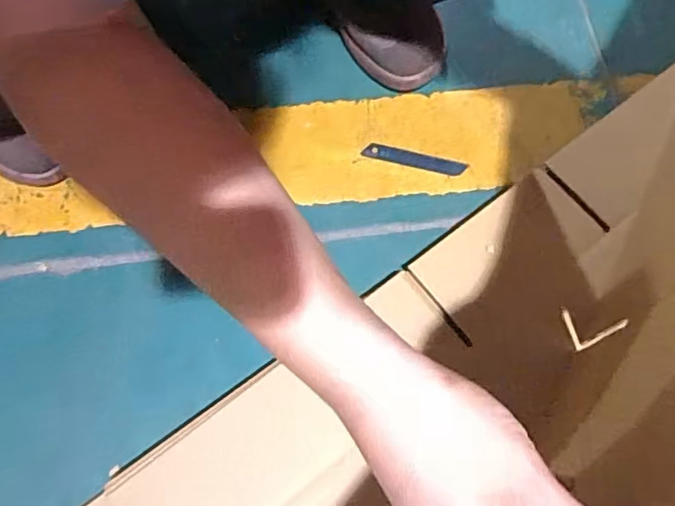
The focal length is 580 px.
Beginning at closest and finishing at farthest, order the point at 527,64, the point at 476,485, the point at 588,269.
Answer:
the point at 476,485 < the point at 588,269 < the point at 527,64

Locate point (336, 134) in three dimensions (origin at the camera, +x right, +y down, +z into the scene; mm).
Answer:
(-1, -118, 580)

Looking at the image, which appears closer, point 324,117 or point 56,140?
point 56,140

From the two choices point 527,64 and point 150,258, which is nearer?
point 150,258

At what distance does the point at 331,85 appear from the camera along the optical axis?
60.0 cm

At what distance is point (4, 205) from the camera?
0.538m

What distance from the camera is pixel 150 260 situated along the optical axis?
527 millimetres

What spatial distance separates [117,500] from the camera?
0.434m

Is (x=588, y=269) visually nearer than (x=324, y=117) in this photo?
Yes

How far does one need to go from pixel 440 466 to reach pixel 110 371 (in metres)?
0.389

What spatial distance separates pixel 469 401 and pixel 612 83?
0.516 metres

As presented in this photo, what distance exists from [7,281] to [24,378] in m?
0.088

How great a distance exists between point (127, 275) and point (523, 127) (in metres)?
0.412

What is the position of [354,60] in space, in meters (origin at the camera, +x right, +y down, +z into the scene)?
(0.018, -0.200, 0.604)

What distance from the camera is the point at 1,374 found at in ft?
1.686

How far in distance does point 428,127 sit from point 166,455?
1.263 feet

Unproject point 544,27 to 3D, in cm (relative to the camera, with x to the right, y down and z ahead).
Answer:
(22.8, -24.9, 64.0)

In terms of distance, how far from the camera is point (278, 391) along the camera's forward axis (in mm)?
458

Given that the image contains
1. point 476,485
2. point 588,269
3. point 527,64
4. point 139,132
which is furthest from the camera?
point 527,64

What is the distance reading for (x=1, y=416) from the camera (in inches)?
19.96

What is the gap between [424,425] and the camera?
0.699 ft

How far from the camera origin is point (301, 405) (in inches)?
17.91

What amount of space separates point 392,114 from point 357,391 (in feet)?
1.386
